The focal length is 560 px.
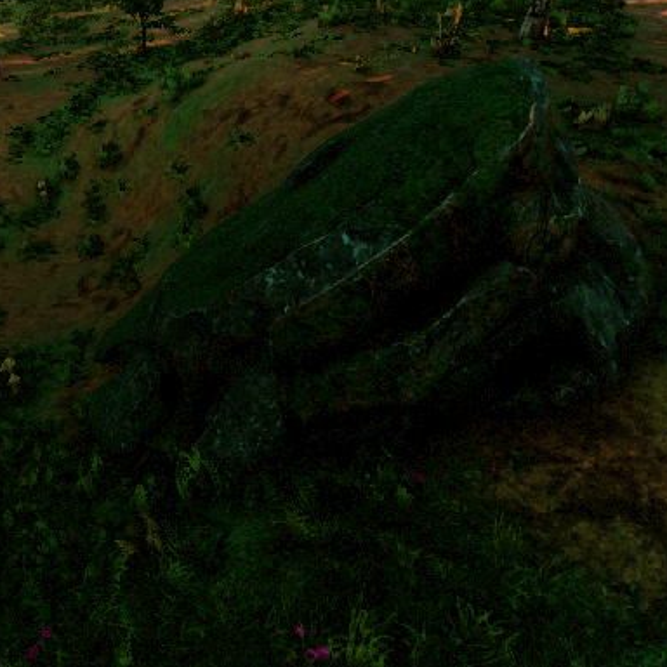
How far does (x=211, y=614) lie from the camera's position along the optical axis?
3627 millimetres

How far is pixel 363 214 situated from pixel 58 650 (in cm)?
333

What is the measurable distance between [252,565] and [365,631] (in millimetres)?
1136

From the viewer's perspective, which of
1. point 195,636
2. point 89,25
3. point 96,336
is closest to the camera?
point 195,636

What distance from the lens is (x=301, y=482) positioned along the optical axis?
4250 mm

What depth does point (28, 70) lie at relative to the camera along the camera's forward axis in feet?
54.7

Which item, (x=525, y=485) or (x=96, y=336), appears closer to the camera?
(x=525, y=485)

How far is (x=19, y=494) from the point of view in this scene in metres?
5.77

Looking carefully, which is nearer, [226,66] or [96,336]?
[96,336]

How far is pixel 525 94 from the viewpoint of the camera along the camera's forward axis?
3.79 meters

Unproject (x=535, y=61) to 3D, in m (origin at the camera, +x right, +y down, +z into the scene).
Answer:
(3.21, -4.44, 9.33)

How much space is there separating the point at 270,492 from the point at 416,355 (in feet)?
4.99

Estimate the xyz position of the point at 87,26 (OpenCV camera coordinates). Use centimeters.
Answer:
(-1033, -1294, 2119)

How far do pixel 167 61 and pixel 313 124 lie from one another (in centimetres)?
914

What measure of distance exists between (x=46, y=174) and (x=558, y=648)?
13.9 metres

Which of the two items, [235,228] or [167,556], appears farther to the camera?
[235,228]

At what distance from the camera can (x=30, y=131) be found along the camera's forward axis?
13.6 metres

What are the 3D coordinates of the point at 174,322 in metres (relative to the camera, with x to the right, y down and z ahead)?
(-1.30, -0.09, 4.35)

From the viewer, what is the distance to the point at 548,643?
320 centimetres

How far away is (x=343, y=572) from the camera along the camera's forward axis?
3663 millimetres

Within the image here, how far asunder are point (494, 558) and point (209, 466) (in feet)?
6.58

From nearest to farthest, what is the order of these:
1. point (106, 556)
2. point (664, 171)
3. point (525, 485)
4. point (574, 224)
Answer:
point (525, 485), point (574, 224), point (106, 556), point (664, 171)

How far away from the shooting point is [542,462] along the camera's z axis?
158 inches
